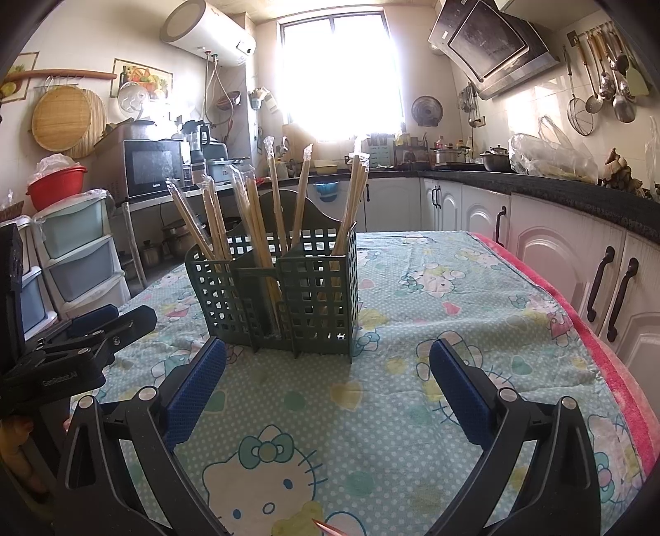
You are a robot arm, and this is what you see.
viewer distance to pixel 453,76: 162.8cm
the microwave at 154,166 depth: 88.0cm
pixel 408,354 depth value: 23.1cm
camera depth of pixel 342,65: 188.0cm
